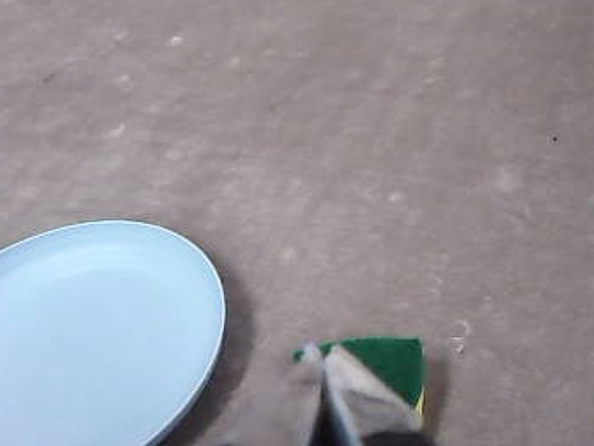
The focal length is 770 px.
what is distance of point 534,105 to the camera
Estimated at 22.5in.
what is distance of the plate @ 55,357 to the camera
Estimated at 18.6in.
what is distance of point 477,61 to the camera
Estimated at 24.7in.
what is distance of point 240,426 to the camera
Estimated at 4.0in.
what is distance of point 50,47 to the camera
Estimated at 30.2in.
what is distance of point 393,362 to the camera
Estimated at 15.3in.
